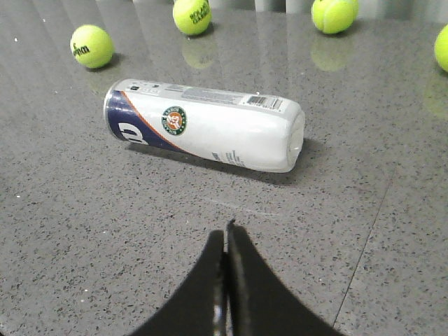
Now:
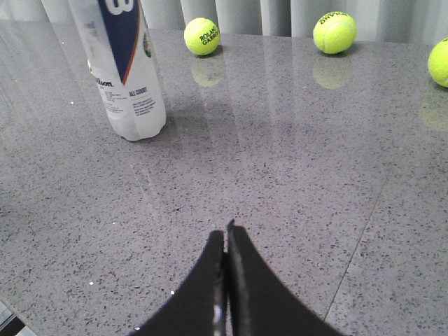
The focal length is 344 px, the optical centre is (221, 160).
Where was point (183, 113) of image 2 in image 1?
hidden
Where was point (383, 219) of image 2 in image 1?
[387, 227]
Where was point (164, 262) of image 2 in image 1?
[158, 277]
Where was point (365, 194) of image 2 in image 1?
[368, 198]
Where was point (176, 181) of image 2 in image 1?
[169, 184]
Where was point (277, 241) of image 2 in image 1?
[276, 253]
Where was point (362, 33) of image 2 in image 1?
[364, 9]
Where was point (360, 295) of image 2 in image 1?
[363, 314]
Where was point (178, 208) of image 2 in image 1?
[172, 215]
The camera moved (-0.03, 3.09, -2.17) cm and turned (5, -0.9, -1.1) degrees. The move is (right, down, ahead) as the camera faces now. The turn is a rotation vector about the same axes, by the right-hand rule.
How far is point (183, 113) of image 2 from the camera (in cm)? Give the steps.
Same point in image 1: hidden, so can't triangulate
Depth ~ 50.2 cm
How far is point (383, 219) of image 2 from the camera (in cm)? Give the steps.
Same point in image 1: (387, 227)
Lens distortion: small
Without the rotation = (387, 227) rotated by (-5, 0.9, 1.1) degrees = (396, 263)
Disparity in y = 263 - 219 = 44 px
Pixels from centre = 263 - 160 = 103 px
Depth = (focal length * move down - pixels from centre * move ahead) / disparity = (344 * 3.09 - 103 * (-2.17)) / 44 = (1062.96 - (-223.51)) / 44 = 1286.47 / 44 = 29.2 cm
